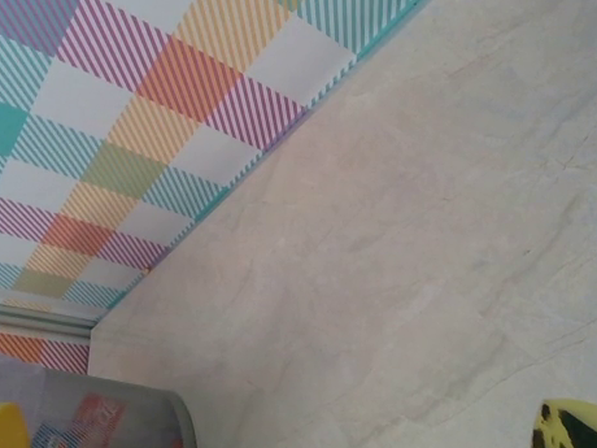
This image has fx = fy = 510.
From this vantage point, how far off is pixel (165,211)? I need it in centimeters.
The camera is 73.9 centimeters from pixel (165,211).

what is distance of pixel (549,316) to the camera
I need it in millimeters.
Its depth is about 311 millimeters.

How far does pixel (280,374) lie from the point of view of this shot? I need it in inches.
Roughly 19.3 inches from the viewpoint.

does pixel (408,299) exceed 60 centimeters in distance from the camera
No

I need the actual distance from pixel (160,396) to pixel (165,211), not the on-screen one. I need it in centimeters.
Around 26.6 centimeters.

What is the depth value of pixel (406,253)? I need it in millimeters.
About 411 millimeters from the camera.

